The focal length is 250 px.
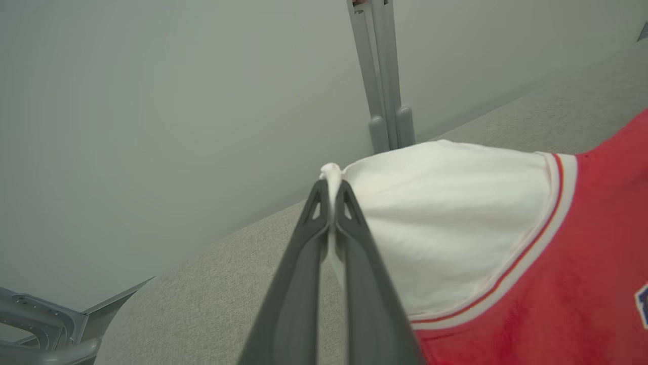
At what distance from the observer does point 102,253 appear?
589mm

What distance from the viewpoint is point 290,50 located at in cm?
45.5

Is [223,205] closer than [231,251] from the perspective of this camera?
No

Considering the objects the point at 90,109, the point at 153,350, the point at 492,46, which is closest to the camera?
the point at 153,350

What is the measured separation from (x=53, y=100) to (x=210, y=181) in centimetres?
29.5

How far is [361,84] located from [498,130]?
0.308 meters

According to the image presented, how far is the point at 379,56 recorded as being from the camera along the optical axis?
1.680ft

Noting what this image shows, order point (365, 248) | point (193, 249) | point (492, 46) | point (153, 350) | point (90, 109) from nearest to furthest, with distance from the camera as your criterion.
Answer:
point (365, 248) → point (153, 350) → point (90, 109) → point (492, 46) → point (193, 249)

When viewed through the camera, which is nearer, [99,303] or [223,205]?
[223,205]

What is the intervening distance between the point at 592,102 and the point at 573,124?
0.192ft

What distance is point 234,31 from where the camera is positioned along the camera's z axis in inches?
16.13

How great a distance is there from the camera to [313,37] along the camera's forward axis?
0.454 meters

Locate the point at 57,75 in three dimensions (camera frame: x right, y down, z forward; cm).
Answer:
(-41.5, -15.5, 36.4)

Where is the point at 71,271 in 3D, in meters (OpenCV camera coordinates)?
(-0.633, 0.245, 0.591)

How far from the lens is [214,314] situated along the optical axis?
244 mm

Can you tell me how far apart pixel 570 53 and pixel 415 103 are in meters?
0.492

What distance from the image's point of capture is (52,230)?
0.512 meters

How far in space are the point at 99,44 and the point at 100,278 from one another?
0.602m

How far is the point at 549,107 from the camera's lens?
310 mm

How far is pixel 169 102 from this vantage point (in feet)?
1.453

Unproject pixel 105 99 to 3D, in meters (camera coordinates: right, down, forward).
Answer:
(-0.369, -0.127, 0.406)

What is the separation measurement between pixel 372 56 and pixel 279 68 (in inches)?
7.70

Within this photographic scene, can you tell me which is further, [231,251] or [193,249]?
[193,249]
